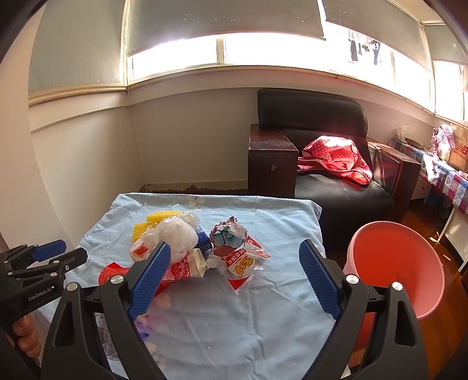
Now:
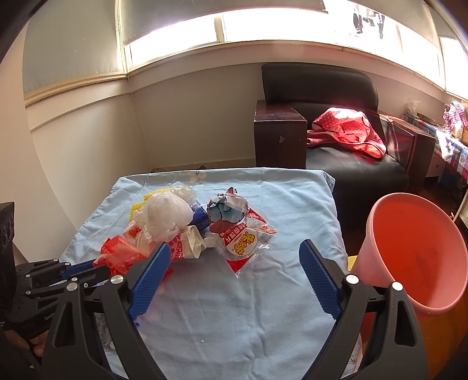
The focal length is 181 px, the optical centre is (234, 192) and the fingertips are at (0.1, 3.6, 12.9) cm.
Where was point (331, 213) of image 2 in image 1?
[318, 240]
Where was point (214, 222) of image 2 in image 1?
[218, 247]
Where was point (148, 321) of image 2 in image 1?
[157, 332]
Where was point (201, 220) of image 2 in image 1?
[204, 243]
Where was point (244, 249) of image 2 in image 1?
[244, 270]
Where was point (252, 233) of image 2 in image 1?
[250, 257]
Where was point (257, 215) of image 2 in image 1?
[253, 241]
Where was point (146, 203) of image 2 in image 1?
[157, 227]
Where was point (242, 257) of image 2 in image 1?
[241, 277]
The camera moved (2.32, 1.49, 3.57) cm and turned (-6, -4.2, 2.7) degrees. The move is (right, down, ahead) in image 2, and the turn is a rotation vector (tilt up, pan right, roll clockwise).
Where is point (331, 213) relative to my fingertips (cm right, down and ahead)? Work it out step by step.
In image 1: (318, 240)
Lens distortion: too large to triangulate
Depth: about 25.8 cm
Right of the camera: about 15.5 cm
Down from the camera: about 3.3 cm
Offset = (right, down, depth) - fingertips = (15.5, 3.3, 25.8) - (0.1, 3.6, 12.9) = (15.4, -0.3, 12.9) cm
Would closing now pinch that exact spot? no
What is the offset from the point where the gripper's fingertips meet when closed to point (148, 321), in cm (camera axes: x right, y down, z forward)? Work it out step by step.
In image 1: (157, 332)
Lens distortion: too large to triangulate
Depth: about 15.6 cm
Right of the camera: about -10.2 cm
Down from the camera: about 15.3 cm
Offset = (right, down, depth) - fingertips = (-10.2, 15.3, 15.6) - (0.1, 3.6, 12.9) = (-10.3, 11.7, 2.7) cm
Would closing now pinch that exact spot? no
